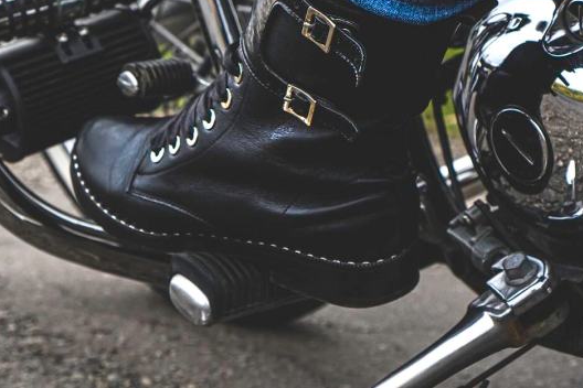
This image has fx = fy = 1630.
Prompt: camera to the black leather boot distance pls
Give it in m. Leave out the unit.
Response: 1.27

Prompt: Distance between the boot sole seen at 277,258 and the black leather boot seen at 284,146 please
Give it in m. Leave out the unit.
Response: 0.11

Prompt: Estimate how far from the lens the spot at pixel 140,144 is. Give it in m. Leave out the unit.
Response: 1.40

